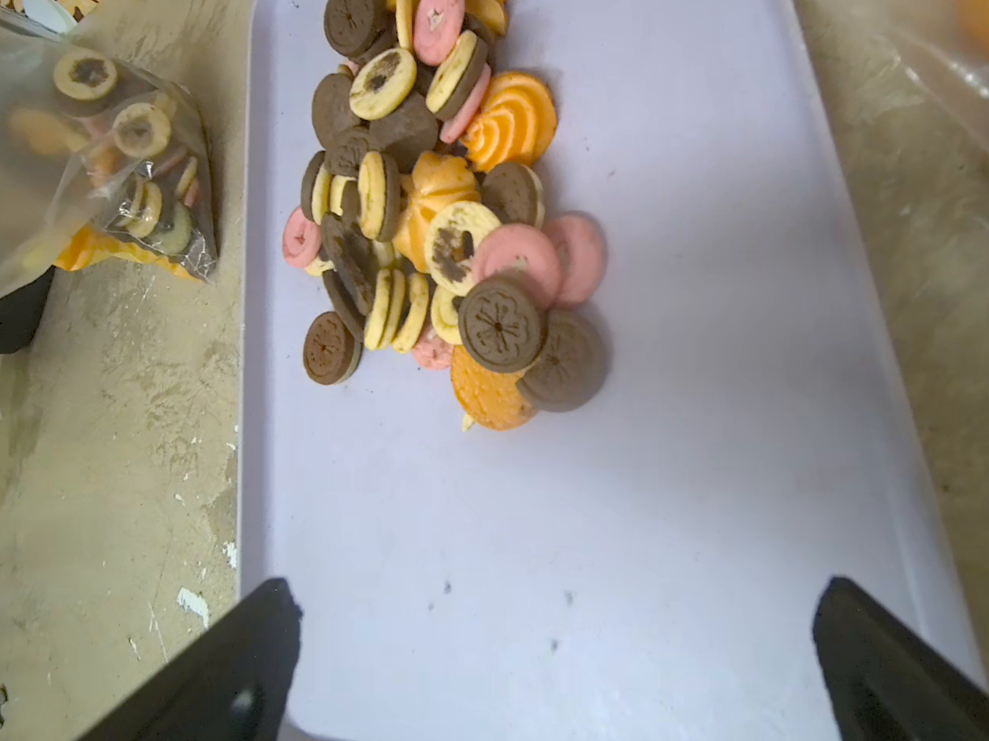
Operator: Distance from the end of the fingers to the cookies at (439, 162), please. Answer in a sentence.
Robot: The distance separating the cookies at (439, 162) from the fingertips is 149 millimeters.
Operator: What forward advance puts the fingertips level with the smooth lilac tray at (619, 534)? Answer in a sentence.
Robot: Depth-wise, along the approach, the smooth lilac tray at (619, 534) lies in front of the fingers by 52 millimeters.
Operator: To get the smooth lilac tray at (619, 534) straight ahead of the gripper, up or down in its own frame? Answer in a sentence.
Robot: In the tool frame, the vertical direction toward the smooth lilac tray at (619, 534) is down.
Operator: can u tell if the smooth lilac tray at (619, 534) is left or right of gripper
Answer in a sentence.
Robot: Aligning the TCP with the smooth lilac tray at (619, 534) requires a shift to the right.
